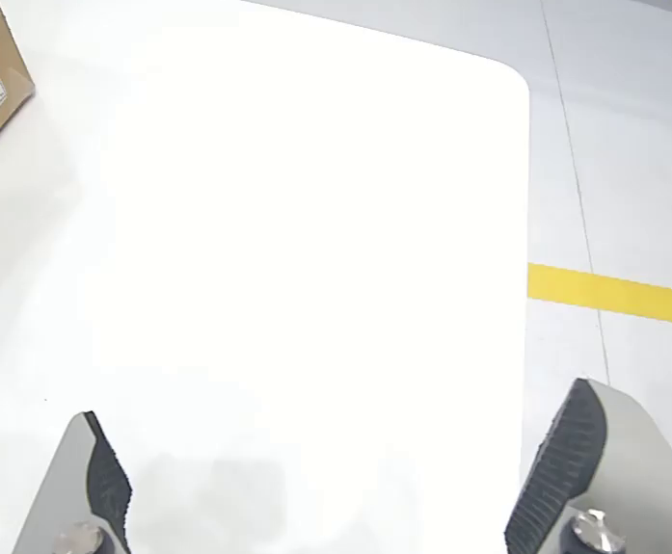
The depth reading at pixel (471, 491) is 0.21 m.
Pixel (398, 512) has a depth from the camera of 0.21 m.
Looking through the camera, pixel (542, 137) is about 1.28 m away.
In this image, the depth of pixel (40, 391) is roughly 0.23 m.
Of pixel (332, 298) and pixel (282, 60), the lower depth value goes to pixel (332, 298).
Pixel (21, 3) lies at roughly 0.40 m from the camera.
